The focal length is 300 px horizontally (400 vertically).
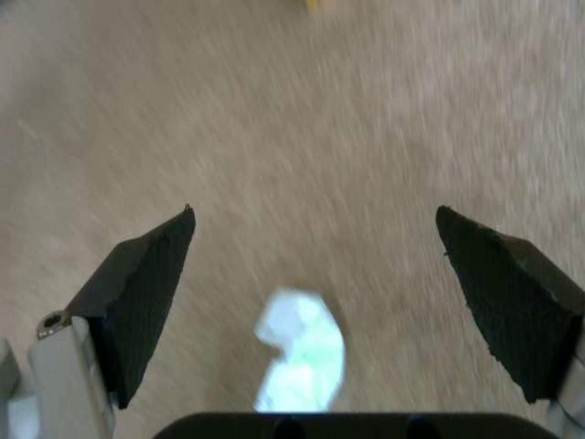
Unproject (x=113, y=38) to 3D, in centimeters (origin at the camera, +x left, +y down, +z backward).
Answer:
(32.8, -24.6, -53.2)

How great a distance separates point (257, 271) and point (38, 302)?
0.340m

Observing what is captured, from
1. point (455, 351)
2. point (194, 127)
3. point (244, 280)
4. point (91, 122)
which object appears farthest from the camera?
point (91, 122)

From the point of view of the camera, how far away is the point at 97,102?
19.58 inches

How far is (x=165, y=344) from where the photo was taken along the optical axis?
31.9 centimetres

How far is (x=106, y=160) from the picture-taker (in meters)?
0.456

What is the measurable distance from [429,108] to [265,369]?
0.862 ft

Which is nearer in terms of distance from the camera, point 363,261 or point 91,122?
point 363,261

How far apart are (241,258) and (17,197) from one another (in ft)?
1.415

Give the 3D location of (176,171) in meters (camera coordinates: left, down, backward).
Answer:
(0.157, -0.049, -0.395)

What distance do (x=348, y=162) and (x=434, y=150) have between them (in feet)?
0.281

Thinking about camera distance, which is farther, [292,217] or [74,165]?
[74,165]

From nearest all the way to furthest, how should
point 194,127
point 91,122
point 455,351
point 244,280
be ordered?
point 455,351, point 244,280, point 194,127, point 91,122

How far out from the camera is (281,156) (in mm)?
345

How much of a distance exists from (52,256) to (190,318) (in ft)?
0.888

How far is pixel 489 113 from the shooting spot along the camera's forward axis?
0.969ft

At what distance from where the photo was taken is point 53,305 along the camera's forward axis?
40.6 centimetres

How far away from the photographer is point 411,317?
26.5 cm

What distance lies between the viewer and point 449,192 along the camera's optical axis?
11.19 inches

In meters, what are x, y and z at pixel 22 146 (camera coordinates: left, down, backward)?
(0.474, -0.096, -0.511)

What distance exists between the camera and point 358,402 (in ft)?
0.852

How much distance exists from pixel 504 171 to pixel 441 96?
84 millimetres

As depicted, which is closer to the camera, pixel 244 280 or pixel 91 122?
pixel 244 280
